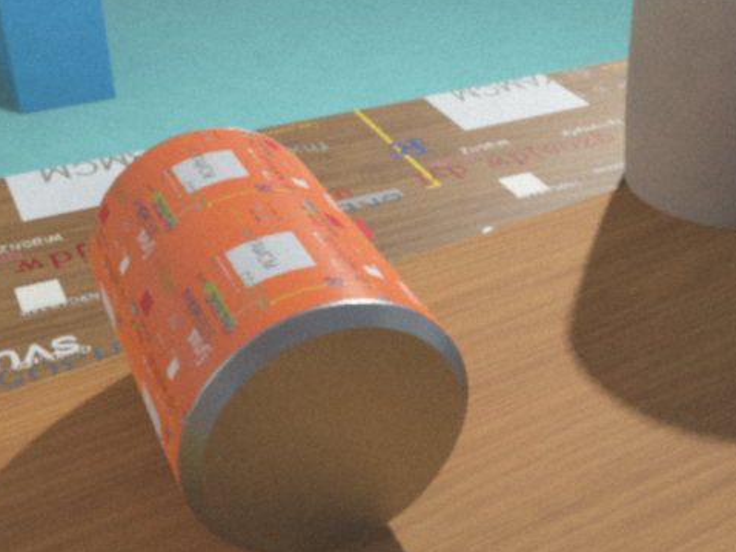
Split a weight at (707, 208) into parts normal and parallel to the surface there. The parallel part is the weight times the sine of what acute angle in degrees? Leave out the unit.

83

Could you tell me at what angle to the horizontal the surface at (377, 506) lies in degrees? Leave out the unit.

90

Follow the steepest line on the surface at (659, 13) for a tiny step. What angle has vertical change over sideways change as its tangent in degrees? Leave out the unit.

89

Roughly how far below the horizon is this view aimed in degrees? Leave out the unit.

32

